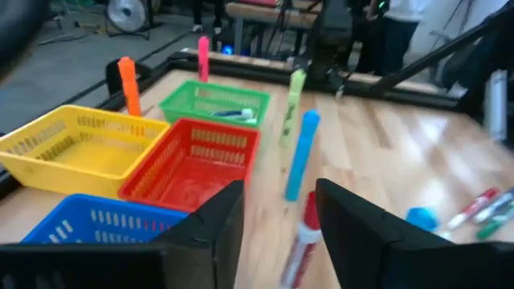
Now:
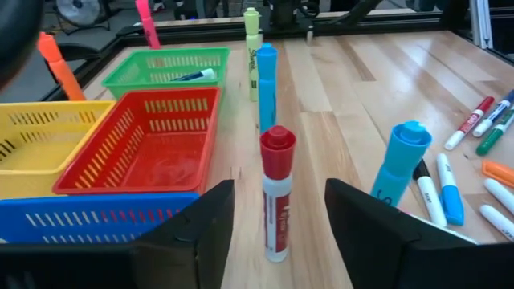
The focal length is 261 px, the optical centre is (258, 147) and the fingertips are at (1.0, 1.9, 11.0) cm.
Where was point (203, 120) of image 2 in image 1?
[238, 155]
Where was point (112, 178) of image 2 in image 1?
[155, 192]
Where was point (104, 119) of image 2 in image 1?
[161, 139]
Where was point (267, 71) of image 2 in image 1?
[310, 132]
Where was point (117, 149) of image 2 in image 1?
[163, 166]
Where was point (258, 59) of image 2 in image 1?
[305, 120]
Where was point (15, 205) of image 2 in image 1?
[86, 201]
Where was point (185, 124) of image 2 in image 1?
[221, 155]
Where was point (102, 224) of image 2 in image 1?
[142, 230]
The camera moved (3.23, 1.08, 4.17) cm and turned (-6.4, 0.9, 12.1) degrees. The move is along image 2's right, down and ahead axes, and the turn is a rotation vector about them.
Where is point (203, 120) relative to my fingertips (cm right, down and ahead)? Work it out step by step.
Match in image 1: (238, 155)
Lens distortion: small
Corrected for the turn = (238, 155) rotated by (6.4, -0.9, -12.1) degrees = (233, 130)
Shift in x = 233 - 203 = 30 px
Pixels from centre = 233 - 258 = -25 px
Depth = (focal length * move right - pixels from centre * move ahead) / shift = (261 * 3.23 - (-25) * 4.17) / 30 = (843.03 - (-104.25)) / 30 = 947.28 / 30 = 31.6 cm
Right of the camera = (x - centre x) * depth / focal length = (203 - 258) * 31.6 / 261 = -6.7 cm
Down from the camera = (y - centre y) * depth / focal length = (120 - 147) * 31.6 / 261 = -3.3 cm
Offset = (right, down, depth) - fingertips = (-6.7, -3.3, 31.6) - (1.0, 1.9, 11.0) = (-7.7, -5.2, 20.6) cm
Would the fingertips close on that exact spot? no
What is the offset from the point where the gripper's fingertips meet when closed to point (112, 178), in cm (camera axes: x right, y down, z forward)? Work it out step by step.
Match in image 1: (155, 192)
Lens distortion: small
Corrected for the turn = (155, 192) rotated by (6.4, -0.9, -12.1) degrees = (161, 183)
Shift in x = 161 - 112 = 49 px
Pixels from centre = 161 - 258 = -97 px
Depth = (focal length * move right - pixels from centre * move ahead) / shift = (261 * 3.23 - (-97) * 4.17) / 49 = (843.03 - (-404.49)) / 49 = 1247.52 / 49 = 25.5 cm
Right of the camera: about -14.5 cm
Down from the camera: about 3.1 cm
Offset = (right, down, depth) - fingertips = (-14.5, 3.1, 25.5) - (1.0, 1.9, 11.0) = (-15.5, 1.2, 14.5) cm
Would the fingertips close on that exact spot? no
